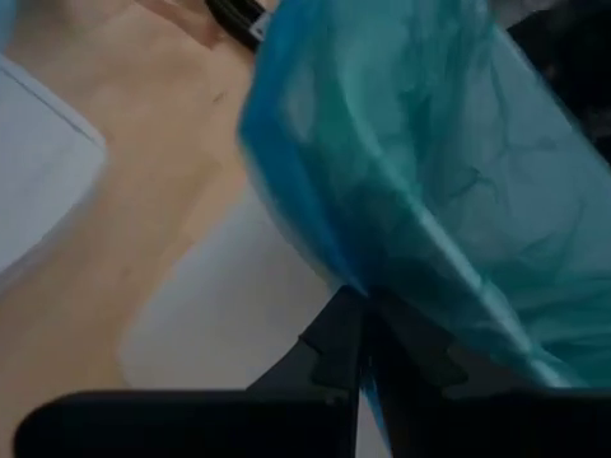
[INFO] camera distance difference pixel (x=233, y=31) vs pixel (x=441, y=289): 42.6 cm
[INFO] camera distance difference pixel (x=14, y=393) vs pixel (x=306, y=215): 15.3 cm
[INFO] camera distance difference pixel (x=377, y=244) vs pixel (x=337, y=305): 2.1 cm
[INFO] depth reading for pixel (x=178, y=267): 36.5 cm
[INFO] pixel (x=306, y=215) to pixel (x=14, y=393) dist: 26.1 cm
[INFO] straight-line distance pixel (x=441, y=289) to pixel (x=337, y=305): 3.4 cm
